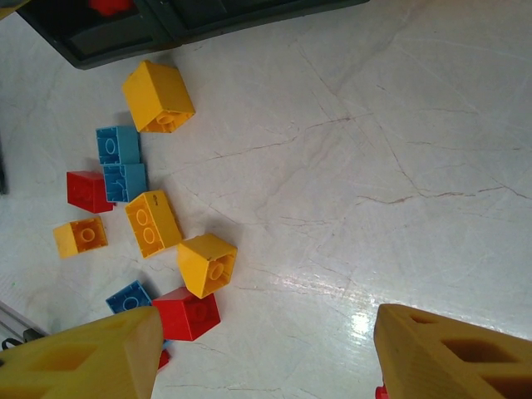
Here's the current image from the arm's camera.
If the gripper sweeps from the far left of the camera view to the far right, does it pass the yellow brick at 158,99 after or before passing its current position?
before
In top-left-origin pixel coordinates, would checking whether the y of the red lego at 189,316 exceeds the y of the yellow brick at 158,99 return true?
yes
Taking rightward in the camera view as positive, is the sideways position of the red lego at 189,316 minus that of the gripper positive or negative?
negative
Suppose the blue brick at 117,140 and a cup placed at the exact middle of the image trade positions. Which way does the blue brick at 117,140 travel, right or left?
right
